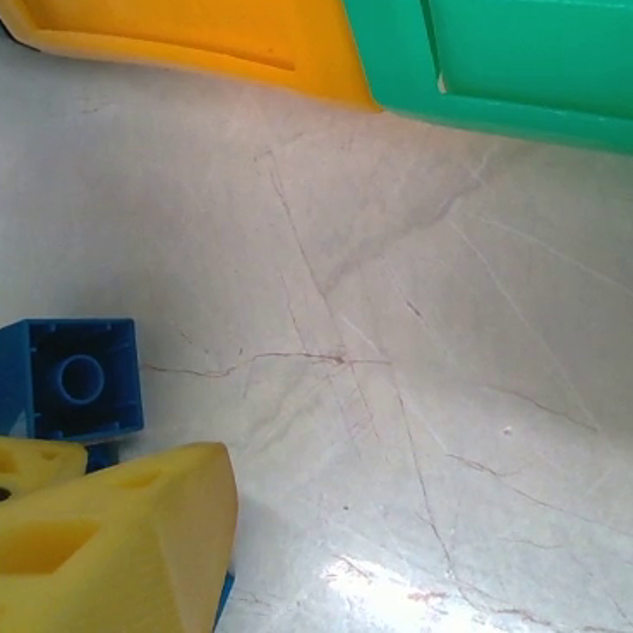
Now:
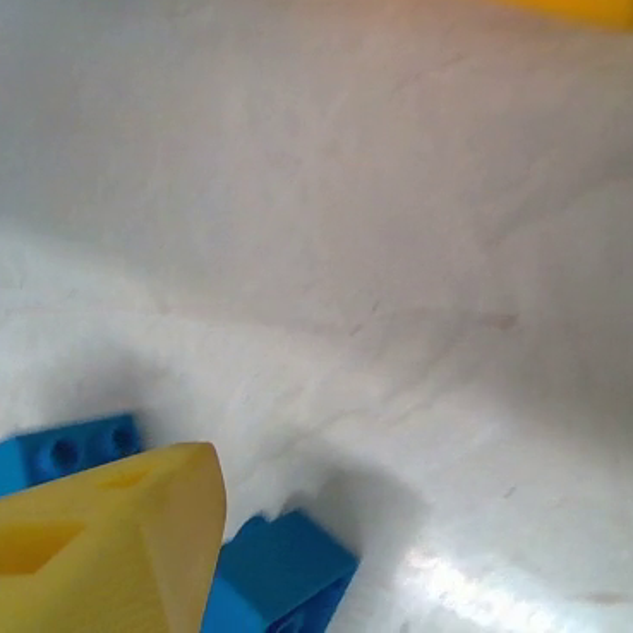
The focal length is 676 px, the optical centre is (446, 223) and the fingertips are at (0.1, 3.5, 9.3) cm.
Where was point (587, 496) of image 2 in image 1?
[403, 507]
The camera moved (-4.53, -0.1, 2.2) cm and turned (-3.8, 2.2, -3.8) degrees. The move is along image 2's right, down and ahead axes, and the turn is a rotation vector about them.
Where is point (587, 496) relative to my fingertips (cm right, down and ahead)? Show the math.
In image 1: (403, 507)
Lens distortion: small
With the camera's turn undone = (403, 507) rotated by (3.8, -2.2, 3.8) degrees = (361, 452)
Disparity in x = 361 − 587 = -226 px
Pixels from centre = 361 − 446 = -85 px
Depth = (focal length × move right − pixels from centre × move ahead) ÷ disparity = (676 × (-4.53) − (-85) × 2.2) ÷ (-226) = (-3062.28 − (-187)) ÷ (-226) = -2875.28 ÷ (-226) = 12.7 cm
Right of the camera = (x − centre x) × depth ÷ focal length = (587 − 446) × 12.7 ÷ 676 = 2.6 cm
Down from the camera = (y − centre y) × depth ÷ focal length = (496 − 223) × 12.7 ÷ 676 = 5.1 cm
Offset = (right, down, depth) − fingertips = (2.6, 5.1, 12.7) − (0.1, 3.5, 9.3) = (2.5, 1.6, 3.4) cm
Is that point where the fingertips would close? no
